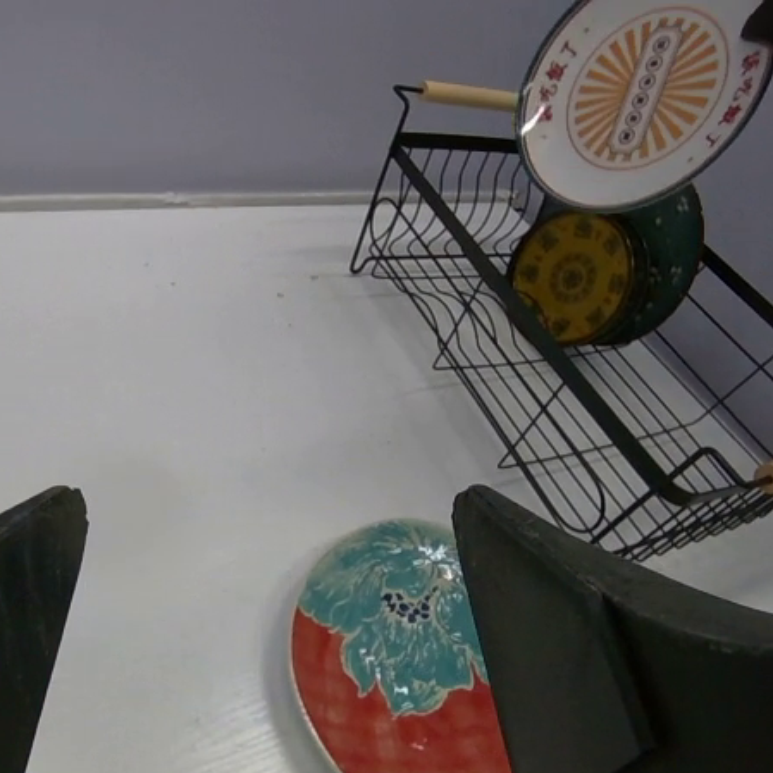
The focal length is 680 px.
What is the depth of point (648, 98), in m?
0.502
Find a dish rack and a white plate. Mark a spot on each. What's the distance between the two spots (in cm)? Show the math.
Dish rack: pixel (632, 439), depth ≈ 44.5 cm
White plate: pixel (641, 86), depth ≈ 50.4 cm
Gap in the image plane ≈ 26.8 cm
Depth gap = 50.4 - 44.5 = 5.9 cm
Total distance = √(gap in the image plane² + depth gap²) = √(26.8² + 5.9²) = 27.4 cm
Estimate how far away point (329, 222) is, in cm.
78.8
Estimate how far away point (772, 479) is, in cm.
39.5
